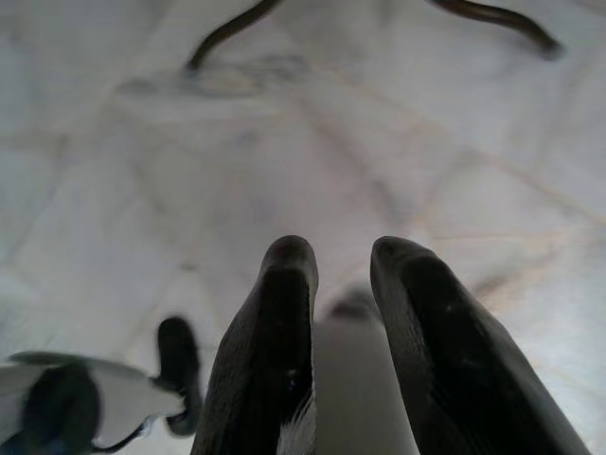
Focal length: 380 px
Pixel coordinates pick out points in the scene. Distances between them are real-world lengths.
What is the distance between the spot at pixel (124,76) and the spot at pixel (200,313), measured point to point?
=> 54.1 centimeters
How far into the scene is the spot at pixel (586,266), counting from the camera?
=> 59.1 centimeters
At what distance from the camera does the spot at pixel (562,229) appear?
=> 60.3 centimeters
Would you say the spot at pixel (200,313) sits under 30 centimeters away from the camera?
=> nope
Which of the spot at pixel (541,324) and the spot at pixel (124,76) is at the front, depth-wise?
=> the spot at pixel (541,324)
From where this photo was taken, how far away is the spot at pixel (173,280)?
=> 69.6 centimeters
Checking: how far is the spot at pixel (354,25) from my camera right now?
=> 77.2 centimeters
